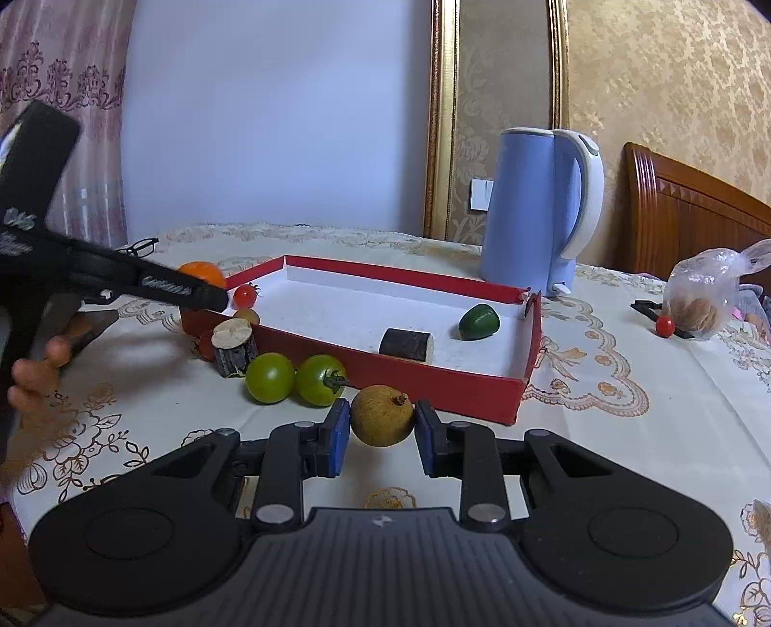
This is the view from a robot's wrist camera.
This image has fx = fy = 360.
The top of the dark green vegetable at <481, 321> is 1.2 inches above the work surface.
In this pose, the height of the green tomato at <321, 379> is 1.1 inches.
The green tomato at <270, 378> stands 1.2 inches high.
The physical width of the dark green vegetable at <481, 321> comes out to 1.6 inches.
